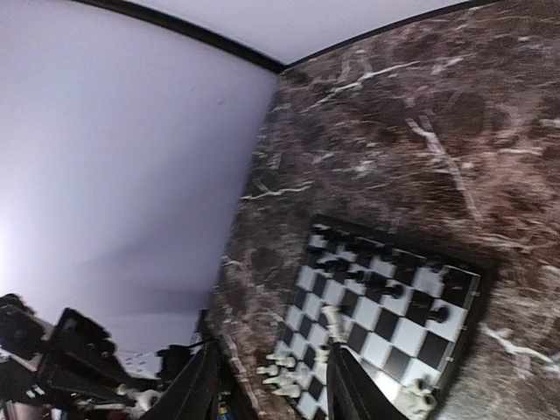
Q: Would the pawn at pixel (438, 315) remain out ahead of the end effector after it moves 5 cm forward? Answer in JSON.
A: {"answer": true}
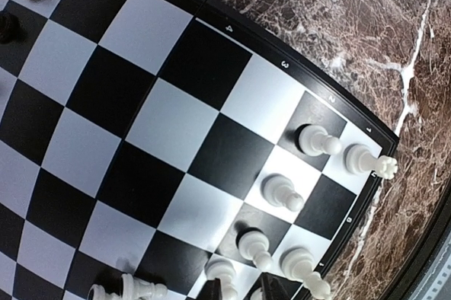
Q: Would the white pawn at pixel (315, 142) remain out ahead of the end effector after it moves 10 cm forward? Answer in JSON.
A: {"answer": false}
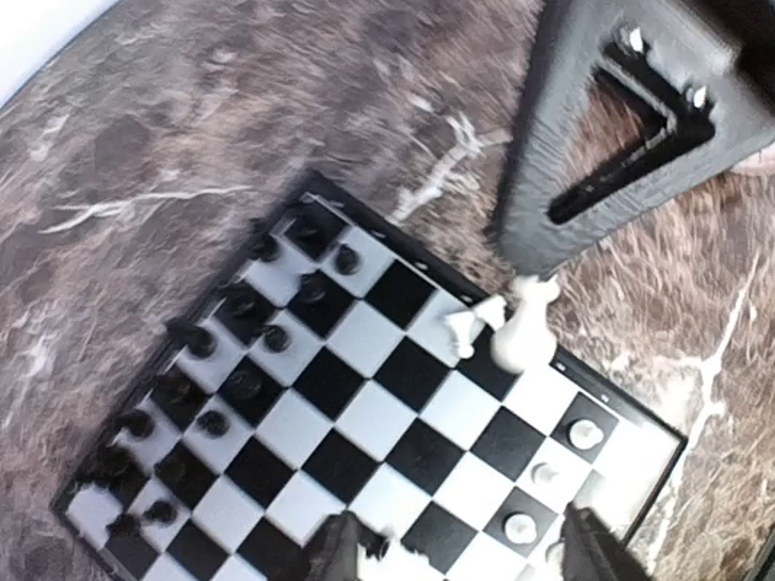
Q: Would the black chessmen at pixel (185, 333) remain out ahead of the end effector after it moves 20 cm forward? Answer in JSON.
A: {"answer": false}
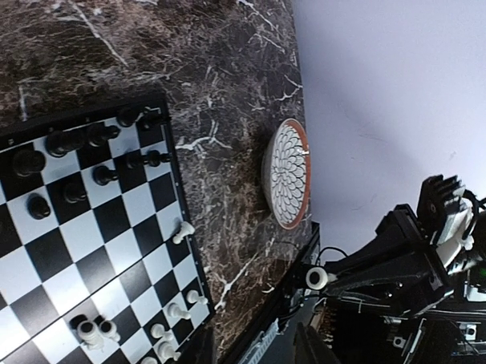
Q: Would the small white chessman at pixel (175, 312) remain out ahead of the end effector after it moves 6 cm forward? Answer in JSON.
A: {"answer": true}
